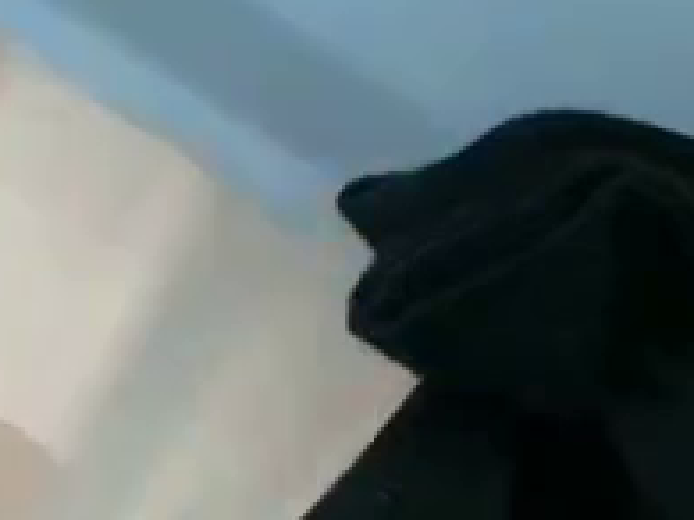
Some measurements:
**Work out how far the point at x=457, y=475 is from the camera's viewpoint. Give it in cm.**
7.5 centimetres

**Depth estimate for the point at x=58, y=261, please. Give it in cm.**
20.5 centimetres

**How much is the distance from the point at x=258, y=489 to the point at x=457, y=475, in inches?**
5.2 inches

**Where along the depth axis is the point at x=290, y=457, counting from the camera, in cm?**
20.0 centimetres

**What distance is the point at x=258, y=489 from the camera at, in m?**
0.203 metres

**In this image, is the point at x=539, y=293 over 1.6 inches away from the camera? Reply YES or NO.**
YES

